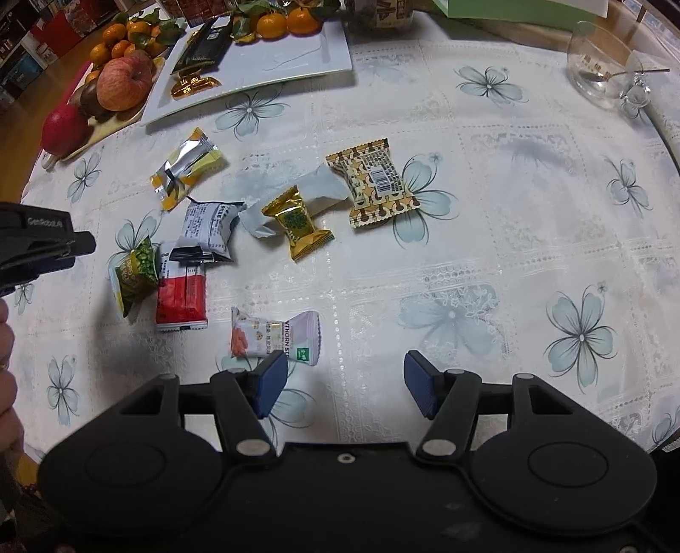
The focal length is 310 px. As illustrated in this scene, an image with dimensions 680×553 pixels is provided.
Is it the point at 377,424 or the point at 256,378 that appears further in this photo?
the point at 377,424

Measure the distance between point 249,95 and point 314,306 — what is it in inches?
9.42

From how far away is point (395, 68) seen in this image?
28.2cm

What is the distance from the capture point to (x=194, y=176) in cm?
25.5

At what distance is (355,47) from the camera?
29.5 centimetres

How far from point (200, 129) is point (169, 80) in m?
0.120

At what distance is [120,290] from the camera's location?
216 millimetres

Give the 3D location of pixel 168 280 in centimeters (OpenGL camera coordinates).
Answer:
(-14.4, -0.1, -22.5)

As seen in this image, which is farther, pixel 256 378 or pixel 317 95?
pixel 317 95

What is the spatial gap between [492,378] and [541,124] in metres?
0.250

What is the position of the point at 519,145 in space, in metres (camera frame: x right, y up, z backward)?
(0.158, 0.123, -0.244)

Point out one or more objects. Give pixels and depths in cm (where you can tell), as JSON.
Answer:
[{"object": "white wrapper", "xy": [314, 191], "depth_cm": 22.6}, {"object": "brown patterned packet", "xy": [374, 182], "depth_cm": 22.2}, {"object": "glass bowl", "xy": [603, 68]}, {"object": "spoon", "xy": [625, 74]}, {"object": "gold sweet", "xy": [301, 225], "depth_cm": 21.0}, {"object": "pale wrapper", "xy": [276, 335], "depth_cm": 20.4}]

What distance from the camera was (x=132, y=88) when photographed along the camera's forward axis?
273 mm

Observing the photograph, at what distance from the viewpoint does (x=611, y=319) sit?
19.5 cm

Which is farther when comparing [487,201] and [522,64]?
[522,64]

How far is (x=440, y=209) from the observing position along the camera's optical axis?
23.4cm

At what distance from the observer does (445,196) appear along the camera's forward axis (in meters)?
0.237

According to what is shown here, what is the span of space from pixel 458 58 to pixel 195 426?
1.441ft
